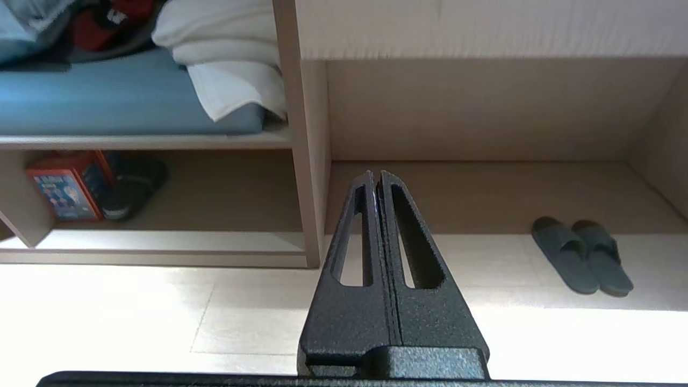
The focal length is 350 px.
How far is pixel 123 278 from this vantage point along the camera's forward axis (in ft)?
3.246

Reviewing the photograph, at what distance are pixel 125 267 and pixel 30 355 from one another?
276mm

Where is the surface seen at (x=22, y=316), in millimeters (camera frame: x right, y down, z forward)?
(-851, 317, 909)

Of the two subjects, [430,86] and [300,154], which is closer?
[300,154]

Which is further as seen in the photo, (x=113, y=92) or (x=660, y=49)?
(x=113, y=92)

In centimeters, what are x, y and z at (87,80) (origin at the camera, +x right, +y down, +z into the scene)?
(-56.7, -25.3, 76.0)

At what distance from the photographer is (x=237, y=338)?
85.2 cm

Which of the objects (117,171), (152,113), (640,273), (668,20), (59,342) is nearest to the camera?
(668,20)

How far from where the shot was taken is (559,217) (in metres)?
1.125

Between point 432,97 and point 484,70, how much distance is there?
0.178 metres

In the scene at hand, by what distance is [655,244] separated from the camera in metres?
1.035

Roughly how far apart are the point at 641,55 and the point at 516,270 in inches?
23.42

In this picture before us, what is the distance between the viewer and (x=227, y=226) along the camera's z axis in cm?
103.6

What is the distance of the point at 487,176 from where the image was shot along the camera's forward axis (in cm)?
128.3

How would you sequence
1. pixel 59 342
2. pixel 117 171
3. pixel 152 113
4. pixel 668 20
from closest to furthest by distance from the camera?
pixel 668 20
pixel 152 113
pixel 59 342
pixel 117 171

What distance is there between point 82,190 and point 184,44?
563 millimetres

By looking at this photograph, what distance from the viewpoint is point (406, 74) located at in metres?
1.148

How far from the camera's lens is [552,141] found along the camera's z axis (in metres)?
1.290

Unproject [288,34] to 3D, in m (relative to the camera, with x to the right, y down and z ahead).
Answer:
(-0.098, -0.276, 0.597)

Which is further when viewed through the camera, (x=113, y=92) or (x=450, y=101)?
(x=450, y=101)

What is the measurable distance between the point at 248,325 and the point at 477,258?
657 mm

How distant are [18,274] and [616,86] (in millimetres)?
1944

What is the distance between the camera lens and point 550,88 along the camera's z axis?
116.1 cm
